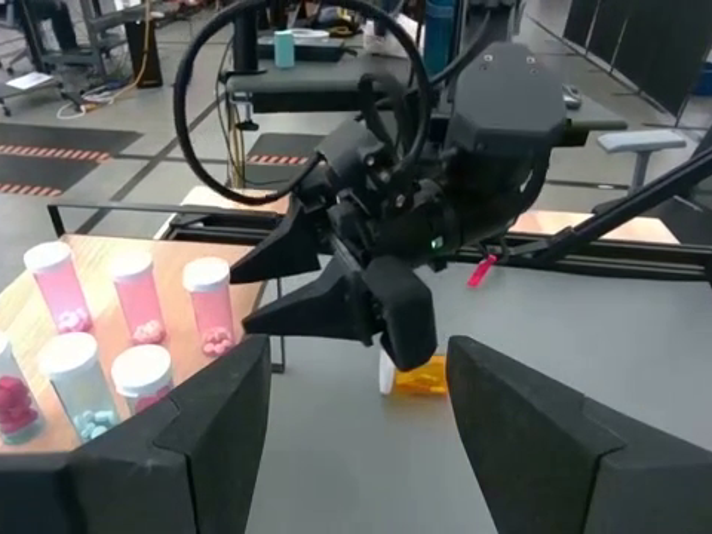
Question: Would the yellowish bottle at pixel column 423, row 380 need a longer hook than the white cap at pixel column 143, row 364 to pull it in to the camera?
Answer: yes

Question: After rotating this photo by 180 degrees, is the yellowish bottle at pixel column 423, row 380 to the left or right of the white cap at pixel column 143, row 364?
Answer: left

Question: Suppose the picture is mirrored top-to-bottom. Is the yellowish bottle at pixel column 423, row 380 then to the left or right of the white cap at pixel column 143, row 364?
Answer: right

Question: With only the camera's flash as light, would the yellowish bottle at pixel column 423, row 380 receive more flash light than the white cap at pixel column 143, row 364?
Answer: no

